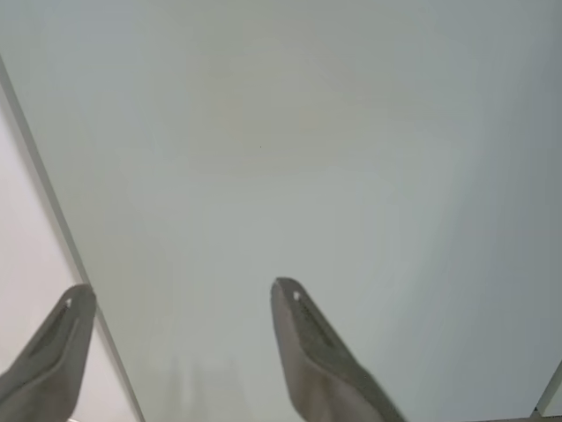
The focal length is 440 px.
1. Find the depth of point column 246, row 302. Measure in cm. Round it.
Point column 246, row 302 sits about 36 centimeters away.
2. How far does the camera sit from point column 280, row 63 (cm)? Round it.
26 centimeters from the camera.
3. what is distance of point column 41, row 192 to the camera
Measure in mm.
277 millimeters.
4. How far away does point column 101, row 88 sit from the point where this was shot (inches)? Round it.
Around 10 inches.
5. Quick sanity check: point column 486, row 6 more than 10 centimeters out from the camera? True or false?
True.
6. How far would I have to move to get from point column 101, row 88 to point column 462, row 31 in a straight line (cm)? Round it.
Close to 21 centimeters.
